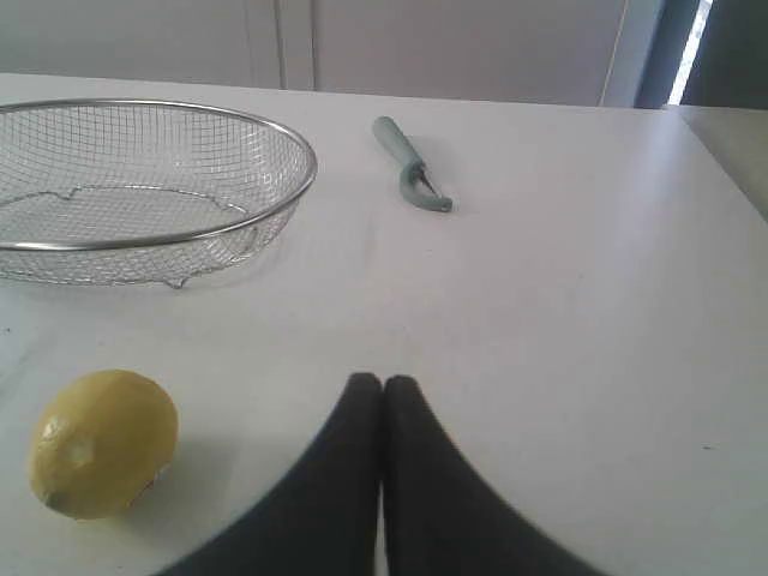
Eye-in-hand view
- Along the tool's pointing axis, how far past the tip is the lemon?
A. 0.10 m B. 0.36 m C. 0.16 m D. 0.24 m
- A.
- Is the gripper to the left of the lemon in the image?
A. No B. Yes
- A.
